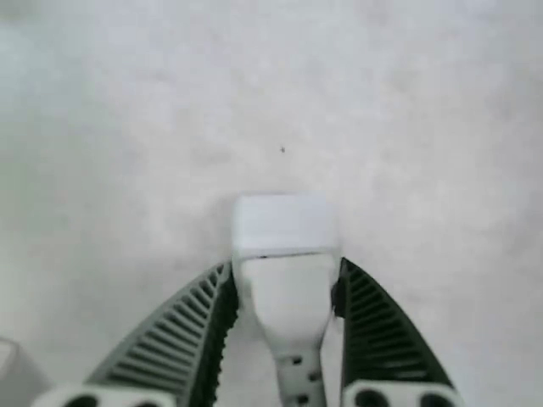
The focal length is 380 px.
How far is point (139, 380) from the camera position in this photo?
0.272 ft

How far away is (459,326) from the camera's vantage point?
159 mm

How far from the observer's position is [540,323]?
0.159 meters

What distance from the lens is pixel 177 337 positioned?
0.305ft

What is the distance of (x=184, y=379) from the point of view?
0.273ft

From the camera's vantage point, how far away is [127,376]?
83 mm

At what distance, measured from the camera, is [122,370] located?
0.085m

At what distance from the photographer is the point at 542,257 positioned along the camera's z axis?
0.475ft

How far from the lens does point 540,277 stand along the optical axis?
0.149 meters
